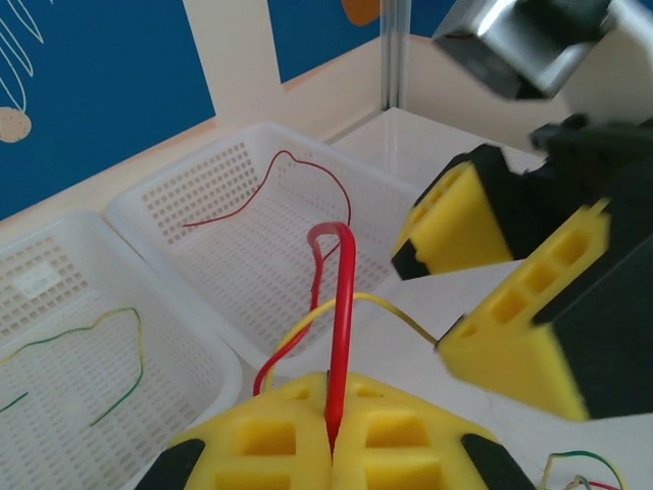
**Question:** How far away does pixel (x=20, y=180) sit from the point where this was shot? Tell me briefly.
**Answer:** In camera coordinates, pixel (x=20, y=180) has a depth of 43 centimeters.

**Question:** From where this photo was taken, how far away is pixel (x=294, y=399)? Tell me briefly.
**Answer:** The range from the camera to pixel (x=294, y=399) is 8 centimeters.

**Question:** Pixel (x=621, y=424) further away than pixel (x=68, y=385)?
**Answer:** no

**Question:** Depth to pixel (x=547, y=86), please. Tell me briefly.
**Answer:** In camera coordinates, pixel (x=547, y=86) has a depth of 13 centimeters.

